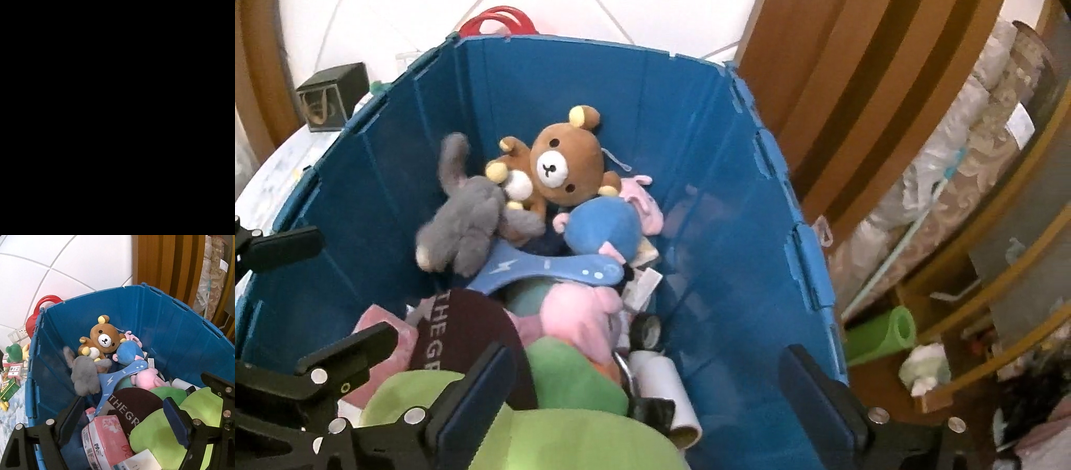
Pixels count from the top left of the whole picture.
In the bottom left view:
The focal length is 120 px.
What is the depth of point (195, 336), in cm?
26.2
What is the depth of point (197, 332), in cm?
25.0
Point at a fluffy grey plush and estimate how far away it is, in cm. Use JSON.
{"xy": [84, 376], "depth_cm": 32.1}
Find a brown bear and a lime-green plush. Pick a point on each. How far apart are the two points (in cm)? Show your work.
Brown bear: pixel (103, 339), depth ≈ 38.2 cm
Lime-green plush: pixel (202, 407), depth ≈ 13.5 cm
Offset across the image ≈ 22.7 cm
Depth offset = 38.2 - 13.5 = 24.7 cm
Total distance = √(offset across the image² + depth offset²) = √(22.7² + 24.7²) = 33.5 cm
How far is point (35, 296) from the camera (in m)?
0.419
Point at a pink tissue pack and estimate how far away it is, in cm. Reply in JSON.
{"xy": [103, 436], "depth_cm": 15.5}
